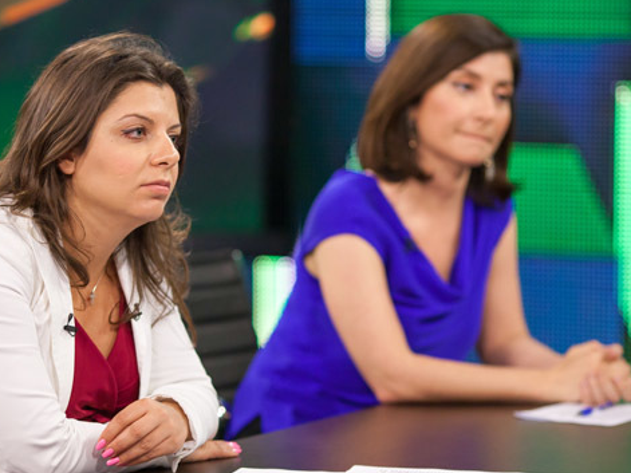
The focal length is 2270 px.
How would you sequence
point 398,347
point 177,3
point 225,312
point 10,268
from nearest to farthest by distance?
point 10,268, point 398,347, point 225,312, point 177,3

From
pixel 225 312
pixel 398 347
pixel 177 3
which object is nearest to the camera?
pixel 398 347

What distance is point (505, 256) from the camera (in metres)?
5.77

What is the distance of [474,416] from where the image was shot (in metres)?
4.61

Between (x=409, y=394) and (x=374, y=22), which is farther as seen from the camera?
(x=374, y=22)

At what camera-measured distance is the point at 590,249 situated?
8.72 metres

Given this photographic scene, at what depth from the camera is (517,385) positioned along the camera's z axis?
4.90 m

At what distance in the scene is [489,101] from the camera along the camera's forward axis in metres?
5.36

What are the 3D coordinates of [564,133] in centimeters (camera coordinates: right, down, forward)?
(96, -40, 878)

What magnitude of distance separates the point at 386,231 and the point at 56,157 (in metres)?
1.63

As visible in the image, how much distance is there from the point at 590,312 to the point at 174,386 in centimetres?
494

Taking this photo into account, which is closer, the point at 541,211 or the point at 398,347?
the point at 398,347

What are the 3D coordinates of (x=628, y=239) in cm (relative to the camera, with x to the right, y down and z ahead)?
(118, 1, 861)

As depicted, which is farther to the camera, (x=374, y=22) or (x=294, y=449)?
(x=374, y=22)

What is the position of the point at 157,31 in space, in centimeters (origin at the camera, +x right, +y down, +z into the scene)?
(-59, -77, 849)

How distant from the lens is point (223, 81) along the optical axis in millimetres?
8807

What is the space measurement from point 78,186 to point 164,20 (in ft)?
15.5

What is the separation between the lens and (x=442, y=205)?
5568 millimetres

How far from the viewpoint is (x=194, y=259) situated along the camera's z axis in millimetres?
5836

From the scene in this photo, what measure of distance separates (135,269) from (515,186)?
1909mm

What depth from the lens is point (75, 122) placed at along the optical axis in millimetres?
3768

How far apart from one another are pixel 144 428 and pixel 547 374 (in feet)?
5.31

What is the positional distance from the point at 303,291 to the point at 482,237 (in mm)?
479
